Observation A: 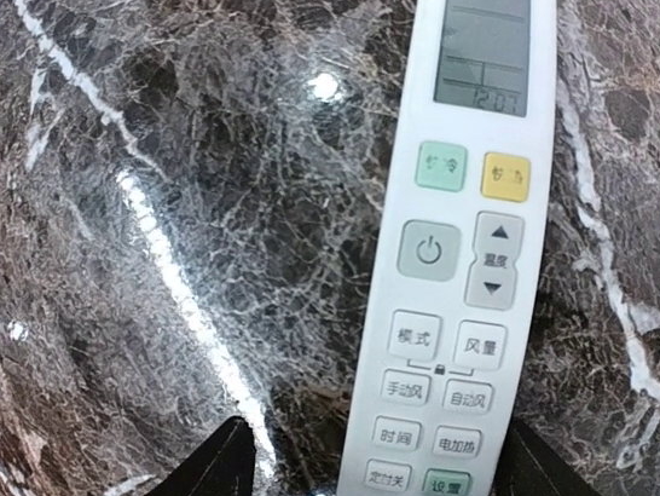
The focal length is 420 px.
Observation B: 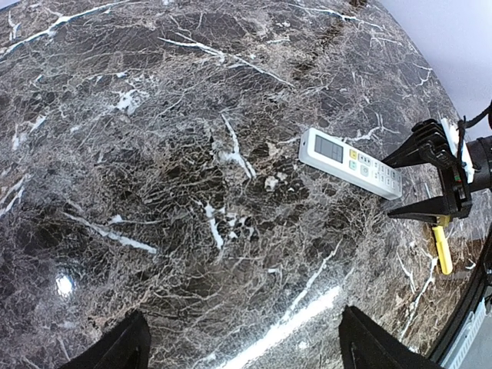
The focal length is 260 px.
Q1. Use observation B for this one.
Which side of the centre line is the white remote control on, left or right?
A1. Right.

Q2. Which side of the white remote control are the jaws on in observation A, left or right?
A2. Left.

